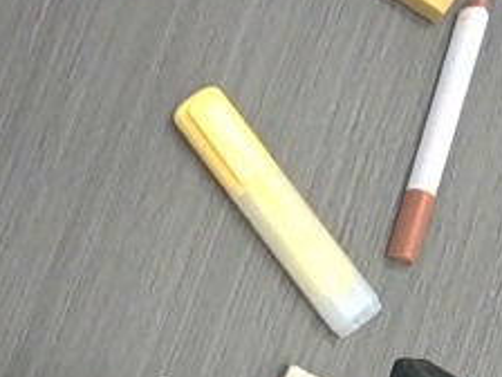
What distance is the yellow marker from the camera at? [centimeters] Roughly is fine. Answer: 36 centimeters
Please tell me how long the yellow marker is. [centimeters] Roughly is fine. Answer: 11 centimeters
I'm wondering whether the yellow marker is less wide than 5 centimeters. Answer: Yes
